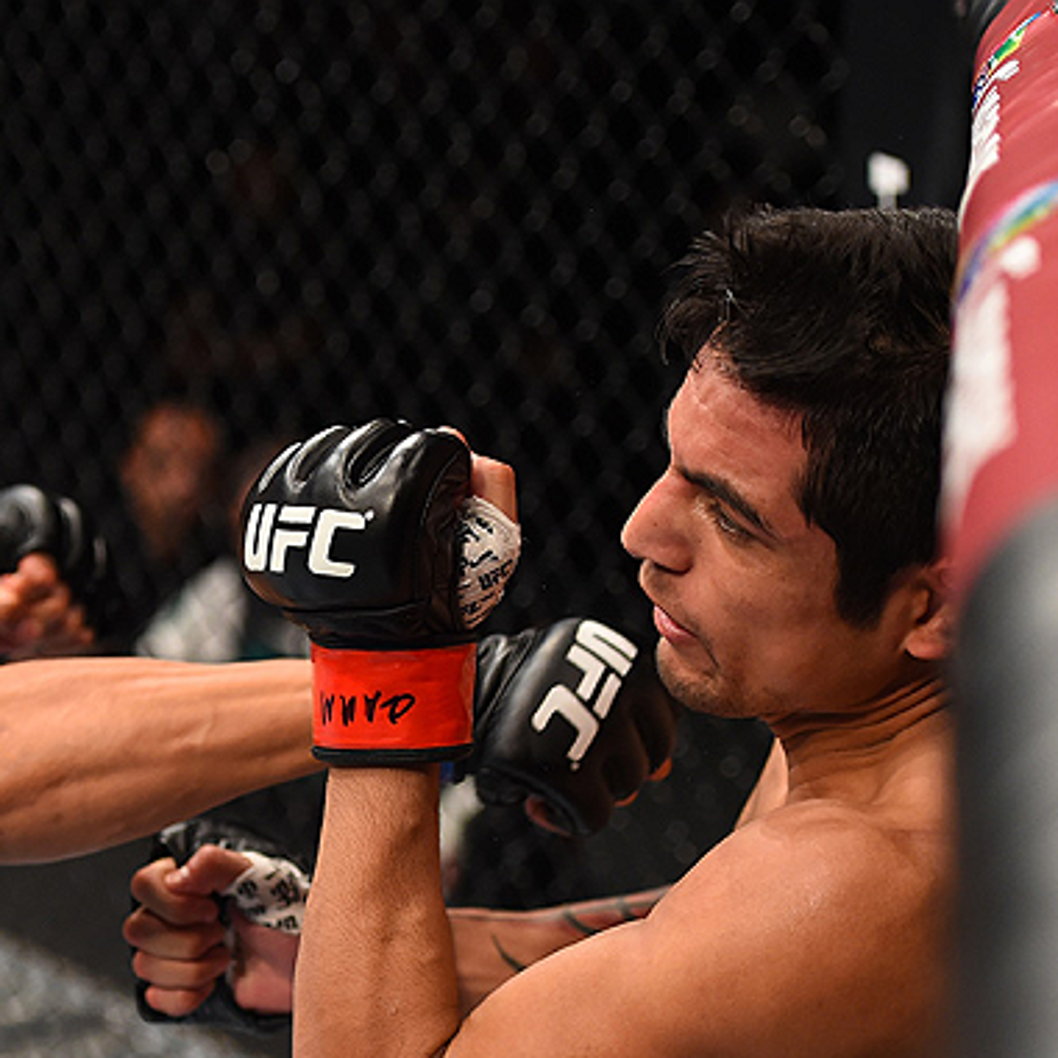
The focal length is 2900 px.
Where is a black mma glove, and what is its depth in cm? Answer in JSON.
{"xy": [382, 583], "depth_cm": 148.9}
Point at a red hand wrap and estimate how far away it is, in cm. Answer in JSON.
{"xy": [393, 705], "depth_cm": 150.3}
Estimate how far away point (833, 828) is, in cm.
143.8
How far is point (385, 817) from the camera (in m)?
1.49
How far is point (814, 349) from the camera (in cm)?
144.2
